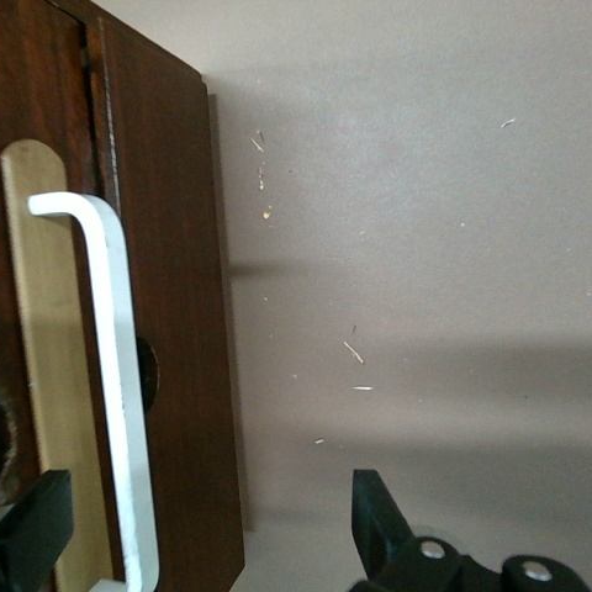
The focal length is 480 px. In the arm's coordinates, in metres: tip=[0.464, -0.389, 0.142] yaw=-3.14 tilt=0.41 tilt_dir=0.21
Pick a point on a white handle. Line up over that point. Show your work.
White handle: at (109, 270)
Spot straight below the gripper: (320, 361)
Error right in the image ≈ -0.039 m
Error up in the image ≈ 0.072 m
Image right, in the arm's axes = (cos(yaw), sin(yaw)) = (cos(-3.14), sin(-3.14)) = (-1.000, -0.002)
Image up, in the arm's axes = (-sin(yaw), cos(yaw)) = (0.002, -1.000)
Move = error right × image right + error up × image up = -0.039 × (-1.000, -0.002) + 0.072 × (0.002, -1.000) = (0.039, -0.072) m
Goal = tip + move = (0.464, -0.389) + (0.039, -0.072) = (0.503, -0.461) m
Distance to move = √(0.039² + (-0.072)²) = 0.082 m
Lined up to begin with (within 0.02 m)? 0.082 ≥ 0.02, so no
